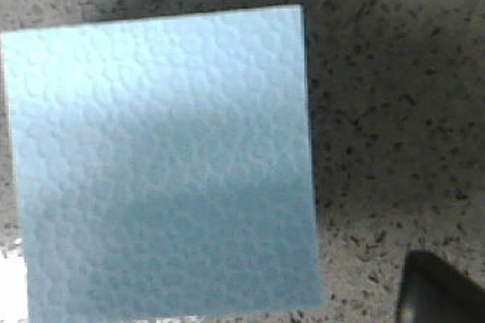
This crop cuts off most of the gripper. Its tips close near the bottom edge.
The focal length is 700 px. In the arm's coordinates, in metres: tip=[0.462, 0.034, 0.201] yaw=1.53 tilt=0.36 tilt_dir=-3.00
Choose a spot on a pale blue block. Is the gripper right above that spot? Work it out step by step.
Pale blue block: pixel (162, 168)
Spot straight below the gripper: (209, 281)
Offset right in the picture ≈ -0.009 m
Offset up in the picture ≈ 0.023 m
Picture right, in the arm's axes = (cos(yaw), sin(yaw)) = (cos(1.53), sin(1.53)) = (0.041, 0.999)
Picture up, in the arm's axes = (-sin(yaw), cos(yaw)) = (-0.999, 0.041)
Move = offset right * picture right + offset up * picture up = -0.009 * (0.041, 0.999) + 0.023 * (-0.999, 0.041) = (-0.023, -0.008) m
New position = tip + move = (0.462, 0.034) + (-0.023, -0.008) = (0.439, 0.026) m
Distance to move = sqrt((-0.023)^2 + (-0.008)^2) = 0.024 m
Lined up (within 0.02 m)? 0.024 >= 0.02, so no
